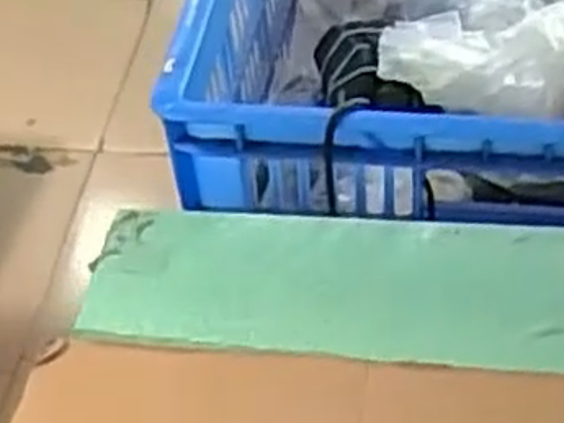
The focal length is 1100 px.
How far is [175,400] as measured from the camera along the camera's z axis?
0.594 meters

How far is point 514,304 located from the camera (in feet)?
2.047

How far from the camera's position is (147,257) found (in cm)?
68.4

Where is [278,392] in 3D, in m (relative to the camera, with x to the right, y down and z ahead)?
(-0.002, 0.097, 0.588)

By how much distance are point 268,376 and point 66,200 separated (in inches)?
49.28

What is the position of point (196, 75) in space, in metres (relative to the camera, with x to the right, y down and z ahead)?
(-0.055, -0.088, 0.725)

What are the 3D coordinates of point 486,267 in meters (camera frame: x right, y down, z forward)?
(0.121, 0.033, 0.649)

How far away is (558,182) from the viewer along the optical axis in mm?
744

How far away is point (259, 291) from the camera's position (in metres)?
0.645

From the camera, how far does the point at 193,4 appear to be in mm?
759

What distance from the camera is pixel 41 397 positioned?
60.5 centimetres

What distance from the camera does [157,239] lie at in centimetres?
69.1

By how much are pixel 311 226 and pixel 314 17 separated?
1.191 ft

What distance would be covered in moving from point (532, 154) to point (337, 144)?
117mm

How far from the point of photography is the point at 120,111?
5.888ft
